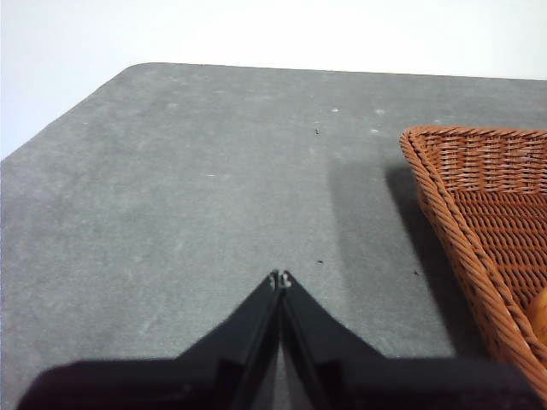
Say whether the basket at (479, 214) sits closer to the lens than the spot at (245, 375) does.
No.
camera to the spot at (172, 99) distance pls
Maybe 575 millimetres.
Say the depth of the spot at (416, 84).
Roughly 662 millimetres.
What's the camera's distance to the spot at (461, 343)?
The spot at (461, 343) sits about 245 millimetres away.
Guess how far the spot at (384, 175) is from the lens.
Estimated at 413 millimetres.
